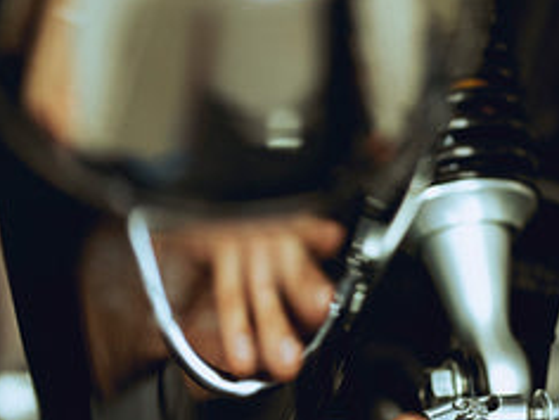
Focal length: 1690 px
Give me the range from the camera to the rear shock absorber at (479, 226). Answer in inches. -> 24.3
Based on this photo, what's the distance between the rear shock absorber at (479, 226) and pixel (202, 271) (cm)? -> 11.2
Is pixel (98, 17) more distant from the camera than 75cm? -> no
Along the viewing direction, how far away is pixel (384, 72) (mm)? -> 463
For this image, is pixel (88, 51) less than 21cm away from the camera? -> no
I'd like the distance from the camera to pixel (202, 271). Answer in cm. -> 55.2
